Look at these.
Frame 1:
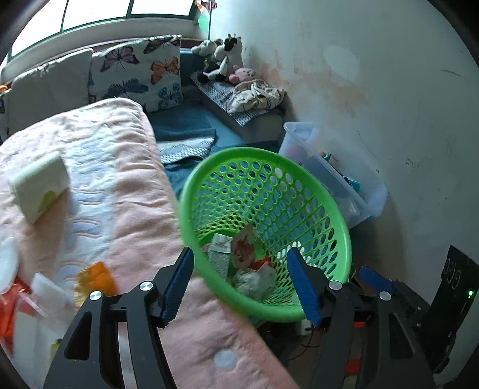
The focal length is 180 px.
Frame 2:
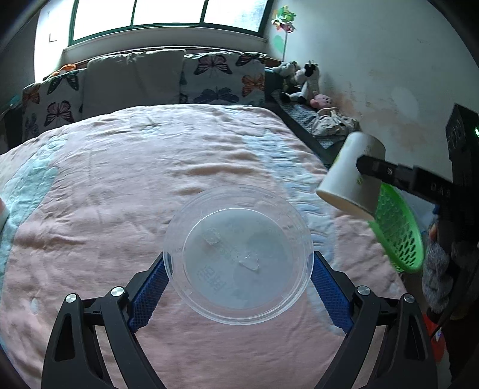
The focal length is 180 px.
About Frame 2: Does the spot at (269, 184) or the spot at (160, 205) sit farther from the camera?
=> When the spot at (269, 184) and the spot at (160, 205) are compared by camera distance, the farther is the spot at (269, 184).
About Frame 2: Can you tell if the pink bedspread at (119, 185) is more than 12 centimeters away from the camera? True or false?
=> True.
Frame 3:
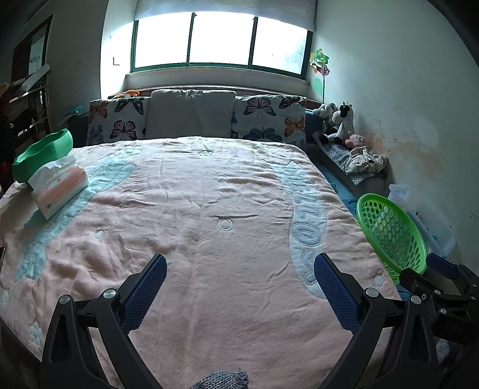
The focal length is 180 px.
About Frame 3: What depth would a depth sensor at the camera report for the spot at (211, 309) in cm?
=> Looking through the camera, the spot at (211, 309) is about 19.3 centimeters away.
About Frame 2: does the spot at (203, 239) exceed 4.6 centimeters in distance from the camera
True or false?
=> True.
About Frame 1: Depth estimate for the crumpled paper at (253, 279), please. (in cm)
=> The camera's distance to the crumpled paper at (253, 279) comes out to 34.9 centimeters.
